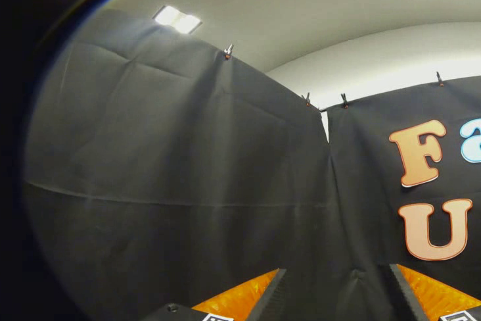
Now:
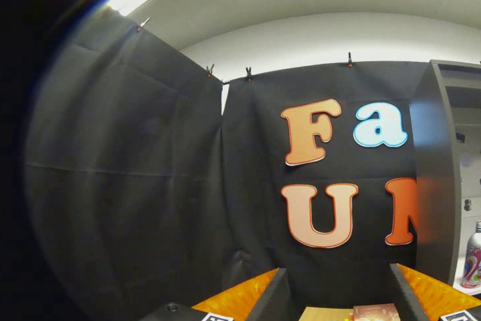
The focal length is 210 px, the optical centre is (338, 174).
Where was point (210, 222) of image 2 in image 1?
[331, 245]
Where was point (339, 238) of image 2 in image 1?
[454, 250]
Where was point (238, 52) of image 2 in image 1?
[322, 77]
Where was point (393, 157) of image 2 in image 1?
out of view
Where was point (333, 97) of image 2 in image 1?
[435, 118]
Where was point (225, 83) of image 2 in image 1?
[322, 111]
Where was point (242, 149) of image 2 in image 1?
[355, 174]
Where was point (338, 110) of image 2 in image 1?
[442, 130]
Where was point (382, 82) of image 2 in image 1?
[475, 98]
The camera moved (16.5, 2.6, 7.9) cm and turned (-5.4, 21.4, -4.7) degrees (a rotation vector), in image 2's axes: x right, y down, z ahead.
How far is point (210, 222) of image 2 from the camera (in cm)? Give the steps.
Same point in image 1: (331, 245)
Lens distortion: too large to triangulate
Depth ~ 77.5 cm
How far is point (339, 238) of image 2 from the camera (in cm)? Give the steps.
Same point in image 1: (454, 250)
Lens distortion: too large to triangulate
Depth ~ 87.7 cm
